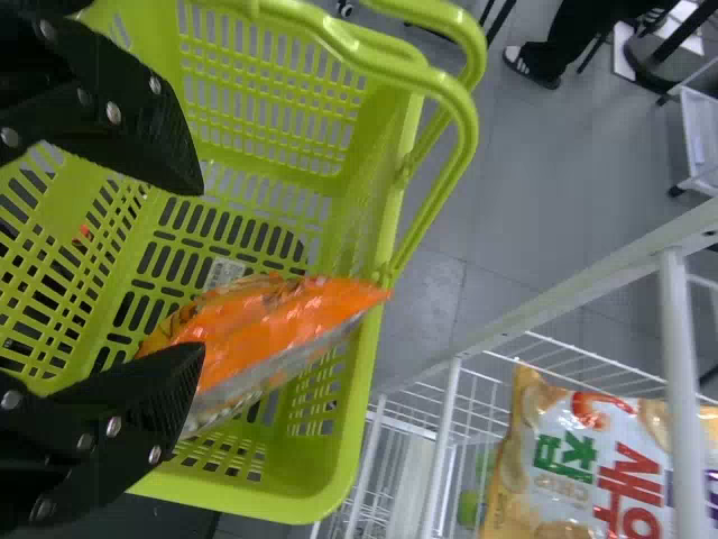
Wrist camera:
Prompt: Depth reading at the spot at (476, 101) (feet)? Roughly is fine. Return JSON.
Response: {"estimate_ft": 5}

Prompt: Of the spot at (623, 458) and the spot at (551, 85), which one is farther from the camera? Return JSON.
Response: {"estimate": "spot at (551, 85)"}

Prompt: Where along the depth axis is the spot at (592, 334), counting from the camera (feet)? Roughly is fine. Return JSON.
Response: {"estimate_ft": 4}

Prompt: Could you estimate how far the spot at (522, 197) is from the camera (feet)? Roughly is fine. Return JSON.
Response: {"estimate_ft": 5}

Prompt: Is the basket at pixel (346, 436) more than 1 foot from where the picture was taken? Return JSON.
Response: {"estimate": false}

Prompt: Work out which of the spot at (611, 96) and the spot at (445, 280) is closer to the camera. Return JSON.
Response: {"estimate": "spot at (445, 280)"}

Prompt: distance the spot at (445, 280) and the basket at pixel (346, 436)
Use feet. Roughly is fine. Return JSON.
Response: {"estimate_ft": 3}

